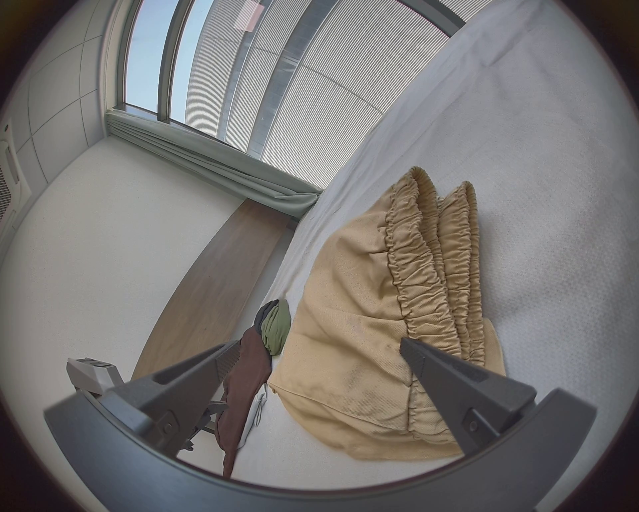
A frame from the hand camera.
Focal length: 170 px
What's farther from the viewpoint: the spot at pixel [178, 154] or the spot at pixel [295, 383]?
spot at pixel [178, 154]
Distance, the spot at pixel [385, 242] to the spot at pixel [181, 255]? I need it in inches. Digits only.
46.2
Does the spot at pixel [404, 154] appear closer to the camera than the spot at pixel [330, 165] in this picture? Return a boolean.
True
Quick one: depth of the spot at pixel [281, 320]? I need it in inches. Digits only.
14.9
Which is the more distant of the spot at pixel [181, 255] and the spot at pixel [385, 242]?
spot at pixel [181, 255]
